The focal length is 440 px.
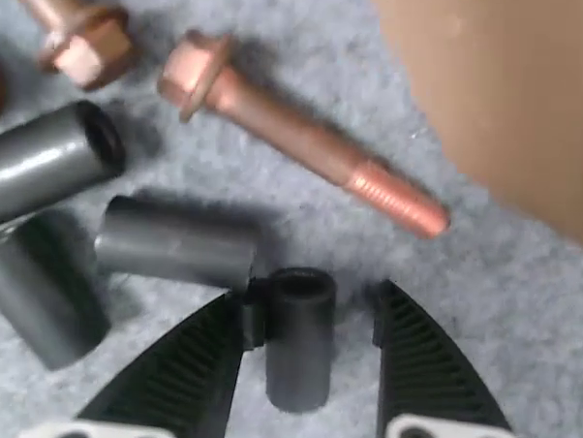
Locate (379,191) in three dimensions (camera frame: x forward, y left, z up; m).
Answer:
(0.110, -0.022, 0.007)

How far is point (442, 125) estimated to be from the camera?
4.46 inches

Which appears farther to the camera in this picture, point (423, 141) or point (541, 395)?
point (541, 395)

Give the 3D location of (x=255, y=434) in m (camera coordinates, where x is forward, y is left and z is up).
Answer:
(0.141, 0.012, -0.068)

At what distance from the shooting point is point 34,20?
0.09m

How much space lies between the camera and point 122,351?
0.12 meters

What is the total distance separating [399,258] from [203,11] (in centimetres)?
8.0

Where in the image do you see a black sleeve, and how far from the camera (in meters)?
(299, 356), 0.115 meters

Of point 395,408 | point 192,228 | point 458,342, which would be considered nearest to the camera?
point 395,408

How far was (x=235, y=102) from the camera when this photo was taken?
0.312 ft

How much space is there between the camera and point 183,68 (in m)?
0.09

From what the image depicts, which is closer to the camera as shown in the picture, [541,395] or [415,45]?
[415,45]

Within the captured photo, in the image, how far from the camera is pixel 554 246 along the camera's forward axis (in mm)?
128

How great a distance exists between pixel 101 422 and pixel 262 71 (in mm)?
78

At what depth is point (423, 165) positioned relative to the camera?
0.377ft

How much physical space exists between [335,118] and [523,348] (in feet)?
0.32

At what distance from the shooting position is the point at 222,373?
96 mm

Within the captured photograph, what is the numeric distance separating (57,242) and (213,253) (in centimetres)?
4.3
